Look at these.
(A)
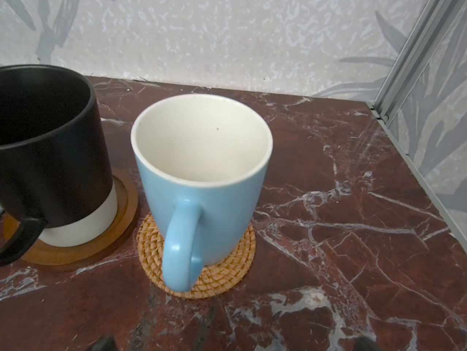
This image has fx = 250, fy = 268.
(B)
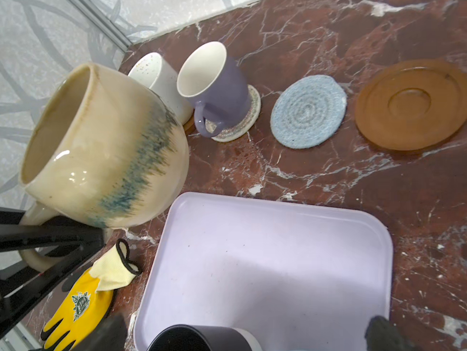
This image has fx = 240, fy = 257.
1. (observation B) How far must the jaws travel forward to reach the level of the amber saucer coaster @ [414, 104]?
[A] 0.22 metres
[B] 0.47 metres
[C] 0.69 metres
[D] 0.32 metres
[A] 0.22 metres
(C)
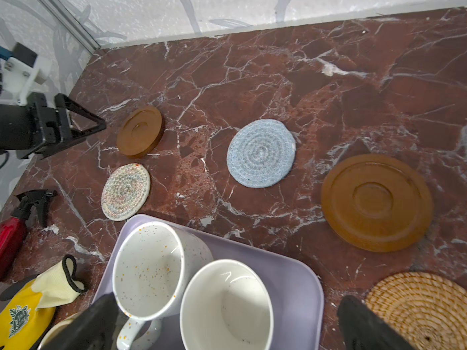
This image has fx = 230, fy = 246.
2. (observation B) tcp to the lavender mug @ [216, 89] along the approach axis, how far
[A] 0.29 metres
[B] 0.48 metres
[A] 0.29 metres
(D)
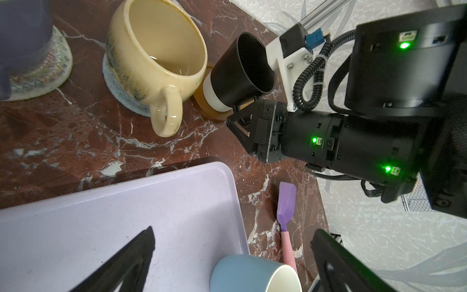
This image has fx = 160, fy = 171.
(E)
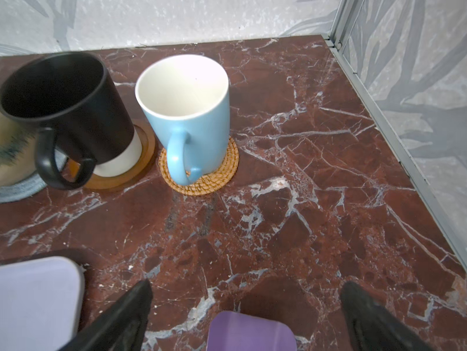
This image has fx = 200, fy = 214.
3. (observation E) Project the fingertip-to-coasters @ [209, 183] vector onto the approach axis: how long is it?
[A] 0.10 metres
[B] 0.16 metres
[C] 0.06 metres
[B] 0.16 metres
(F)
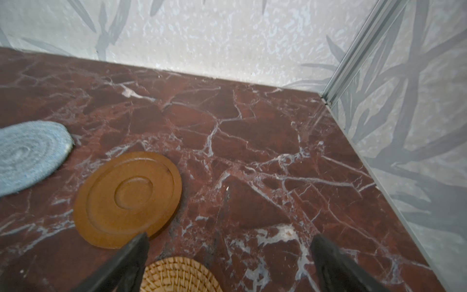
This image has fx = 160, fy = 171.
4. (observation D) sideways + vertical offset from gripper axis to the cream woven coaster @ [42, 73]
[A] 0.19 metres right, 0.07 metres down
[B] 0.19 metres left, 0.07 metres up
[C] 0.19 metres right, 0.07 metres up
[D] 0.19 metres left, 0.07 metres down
[B] 0.19 metres left, 0.07 metres up
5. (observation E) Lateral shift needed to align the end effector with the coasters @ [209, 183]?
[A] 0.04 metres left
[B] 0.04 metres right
[A] 0.04 metres left
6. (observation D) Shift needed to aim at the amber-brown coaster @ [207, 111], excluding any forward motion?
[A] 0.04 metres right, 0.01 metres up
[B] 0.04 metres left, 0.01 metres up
[B] 0.04 metres left, 0.01 metres up
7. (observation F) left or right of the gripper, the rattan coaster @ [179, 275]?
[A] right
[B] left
[B] left
